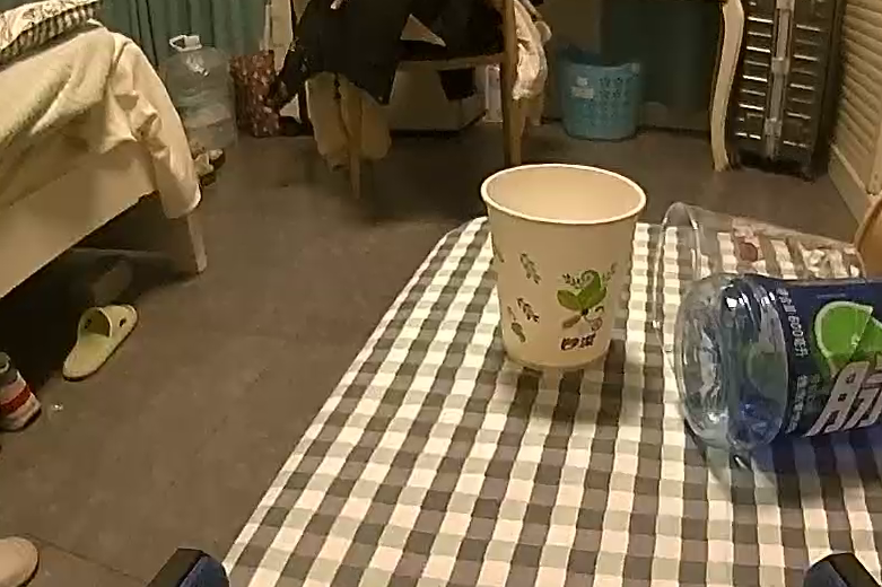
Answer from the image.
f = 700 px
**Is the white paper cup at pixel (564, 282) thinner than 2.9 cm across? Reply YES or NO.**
NO

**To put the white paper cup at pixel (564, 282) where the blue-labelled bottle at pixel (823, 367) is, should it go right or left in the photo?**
right

